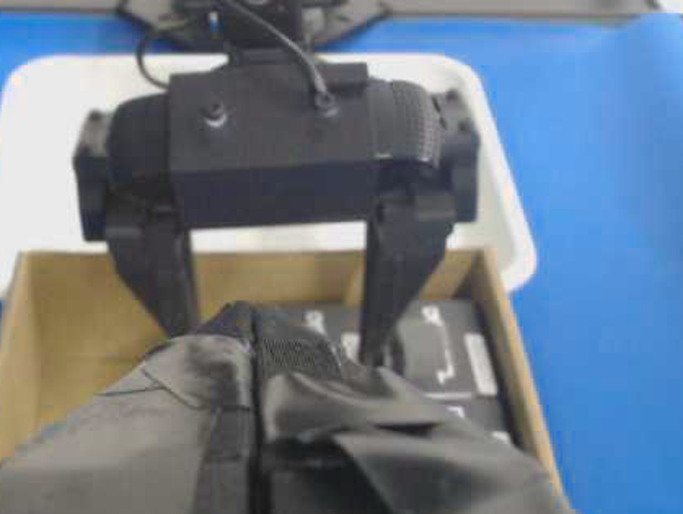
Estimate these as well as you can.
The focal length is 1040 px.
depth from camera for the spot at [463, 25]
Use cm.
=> Depth: 79.1cm.
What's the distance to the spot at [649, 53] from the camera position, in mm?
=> Close to 770mm.
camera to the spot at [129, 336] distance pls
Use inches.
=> The camera is 19.8in from the spot at [129, 336].
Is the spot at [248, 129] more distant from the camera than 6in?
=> yes
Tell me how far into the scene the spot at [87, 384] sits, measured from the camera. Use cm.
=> Somewhere near 49.3cm.
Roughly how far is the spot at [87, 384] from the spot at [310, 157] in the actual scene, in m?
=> 0.215m or so.
